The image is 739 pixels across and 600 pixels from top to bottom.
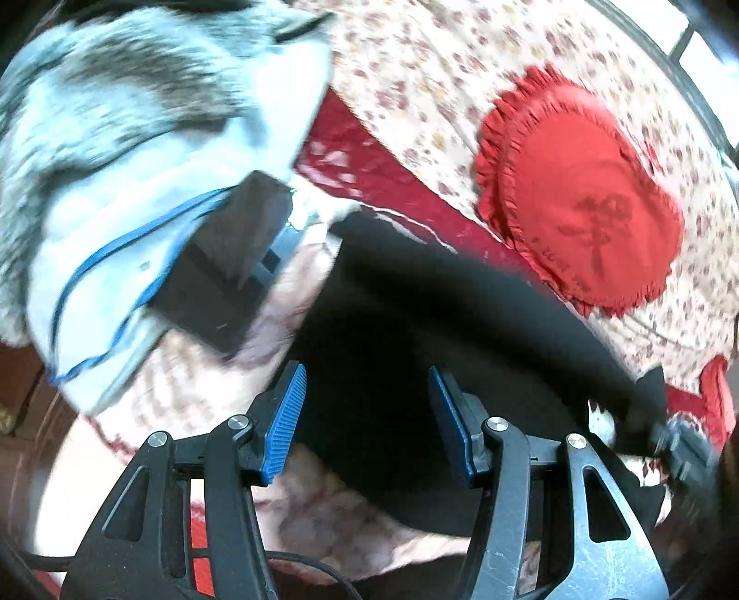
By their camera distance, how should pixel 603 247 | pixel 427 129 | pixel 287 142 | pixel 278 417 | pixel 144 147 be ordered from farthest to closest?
1. pixel 427 129
2. pixel 603 247
3. pixel 287 142
4. pixel 144 147
5. pixel 278 417

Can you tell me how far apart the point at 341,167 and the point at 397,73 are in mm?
267

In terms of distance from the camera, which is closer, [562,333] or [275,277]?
[562,333]

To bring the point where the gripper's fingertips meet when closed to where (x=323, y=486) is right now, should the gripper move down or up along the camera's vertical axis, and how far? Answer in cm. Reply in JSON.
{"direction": "down", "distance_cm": 7.9}

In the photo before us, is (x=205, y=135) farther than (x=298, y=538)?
Yes

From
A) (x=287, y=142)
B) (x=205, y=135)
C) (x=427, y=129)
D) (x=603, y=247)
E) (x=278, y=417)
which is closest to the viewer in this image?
(x=278, y=417)

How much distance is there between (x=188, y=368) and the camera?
0.504 ft

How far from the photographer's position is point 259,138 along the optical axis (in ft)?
0.717

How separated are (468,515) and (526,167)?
0.393 m

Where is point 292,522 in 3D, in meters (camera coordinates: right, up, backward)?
(-0.047, -0.142, -0.138)

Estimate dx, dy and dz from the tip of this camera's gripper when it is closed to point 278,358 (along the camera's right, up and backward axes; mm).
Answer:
(-56, -2, -44)

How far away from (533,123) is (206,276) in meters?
0.411

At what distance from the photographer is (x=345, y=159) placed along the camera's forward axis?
305 millimetres

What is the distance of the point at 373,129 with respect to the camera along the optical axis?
391 mm

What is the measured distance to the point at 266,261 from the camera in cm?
19.9

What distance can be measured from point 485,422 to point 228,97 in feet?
0.813

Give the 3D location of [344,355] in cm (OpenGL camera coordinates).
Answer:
(-1.3, -3.2, -17.0)

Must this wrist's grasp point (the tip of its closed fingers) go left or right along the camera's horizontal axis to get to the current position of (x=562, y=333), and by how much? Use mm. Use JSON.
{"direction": "right", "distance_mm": 114}

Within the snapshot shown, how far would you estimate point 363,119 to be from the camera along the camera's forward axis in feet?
1.236

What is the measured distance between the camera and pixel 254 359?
17.0 centimetres

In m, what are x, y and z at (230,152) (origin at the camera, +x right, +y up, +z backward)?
(-0.117, 0.130, -0.202)

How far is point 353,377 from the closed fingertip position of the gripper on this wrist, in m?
0.038

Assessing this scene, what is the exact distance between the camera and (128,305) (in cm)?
13.6

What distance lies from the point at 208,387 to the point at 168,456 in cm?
10.5

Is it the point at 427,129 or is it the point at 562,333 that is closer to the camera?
the point at 562,333

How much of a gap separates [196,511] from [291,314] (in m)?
0.168

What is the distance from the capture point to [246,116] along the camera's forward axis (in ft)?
0.661
